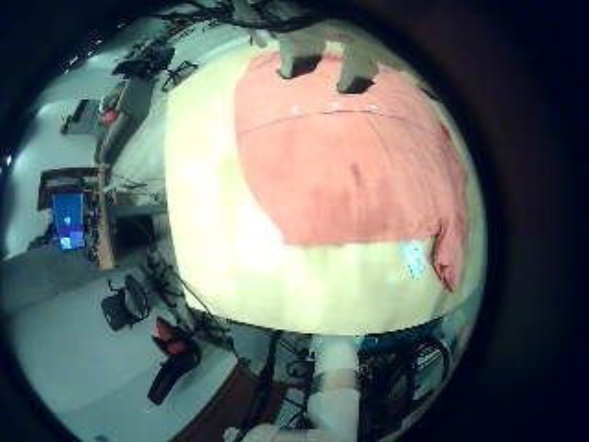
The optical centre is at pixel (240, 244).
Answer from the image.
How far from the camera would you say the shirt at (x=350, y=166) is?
Somewhere near 15.6 cm.

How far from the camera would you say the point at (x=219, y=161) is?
Somewhere near 25.7 cm.

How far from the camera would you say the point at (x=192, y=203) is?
Somewhere near 31.3 cm.

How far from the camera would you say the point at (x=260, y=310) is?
Somewhere near 28.7 cm.

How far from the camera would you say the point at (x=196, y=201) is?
Somewhere near 30.6 cm.

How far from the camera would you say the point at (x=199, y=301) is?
Somewhere near 36.0 cm.

